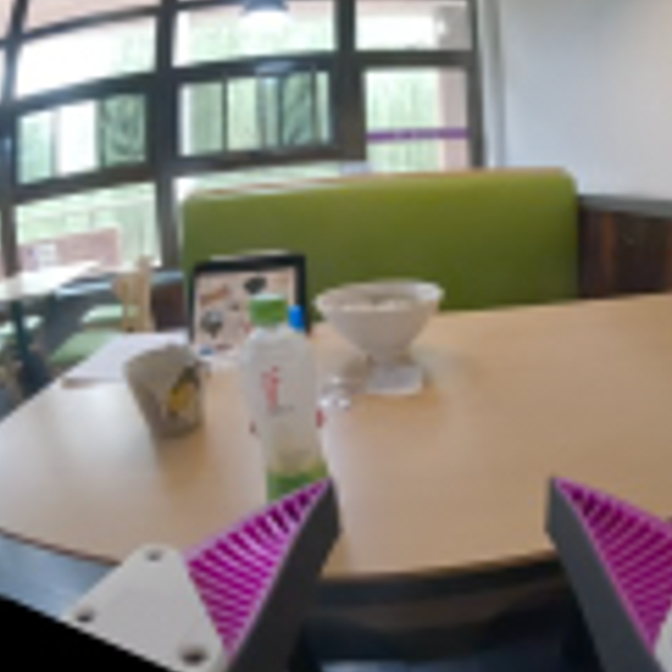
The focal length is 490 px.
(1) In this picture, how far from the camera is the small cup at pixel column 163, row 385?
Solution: It's about 526 mm away.
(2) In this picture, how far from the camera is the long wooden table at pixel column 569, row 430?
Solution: It's about 450 mm away.
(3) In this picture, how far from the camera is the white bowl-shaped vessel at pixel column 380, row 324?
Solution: It's about 674 mm away.
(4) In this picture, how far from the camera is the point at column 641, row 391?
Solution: It's about 495 mm away.
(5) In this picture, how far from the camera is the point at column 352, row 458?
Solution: It's about 474 mm away.
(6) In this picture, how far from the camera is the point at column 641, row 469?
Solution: It's about 356 mm away.
